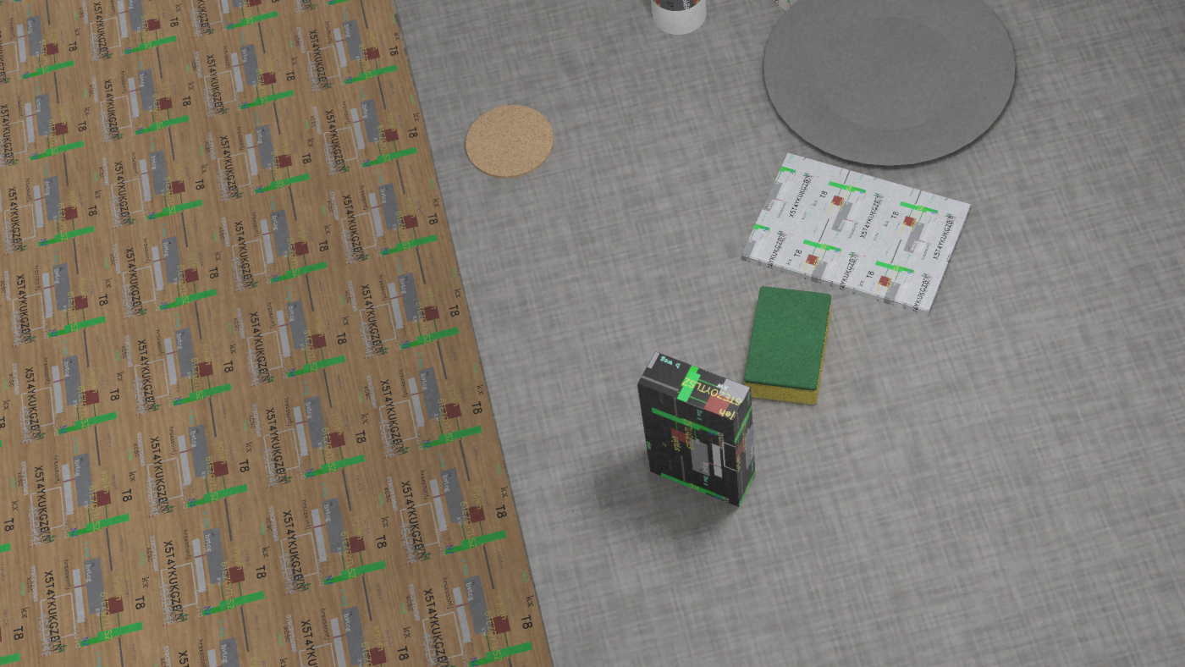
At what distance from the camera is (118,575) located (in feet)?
9.101

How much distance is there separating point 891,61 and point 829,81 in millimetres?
72

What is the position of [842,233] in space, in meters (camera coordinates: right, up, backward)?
(0.255, 0.102, -2.041)

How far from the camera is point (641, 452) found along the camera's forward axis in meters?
1.944

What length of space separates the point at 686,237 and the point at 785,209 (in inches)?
4.13

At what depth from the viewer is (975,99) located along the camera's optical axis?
2111 millimetres

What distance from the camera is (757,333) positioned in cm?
196.1

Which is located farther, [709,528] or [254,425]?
[254,425]

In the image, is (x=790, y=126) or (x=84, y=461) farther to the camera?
(x=84, y=461)

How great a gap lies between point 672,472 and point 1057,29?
2.223 ft

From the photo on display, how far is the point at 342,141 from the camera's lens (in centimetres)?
312.8

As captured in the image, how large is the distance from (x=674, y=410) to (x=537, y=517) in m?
0.206

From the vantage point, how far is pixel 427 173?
10.107ft

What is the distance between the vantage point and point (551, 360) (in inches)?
79.03

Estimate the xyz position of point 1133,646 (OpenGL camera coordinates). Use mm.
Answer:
(486, -281, -1797)

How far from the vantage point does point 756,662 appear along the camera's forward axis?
5.978 ft

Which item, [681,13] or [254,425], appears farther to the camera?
[254,425]

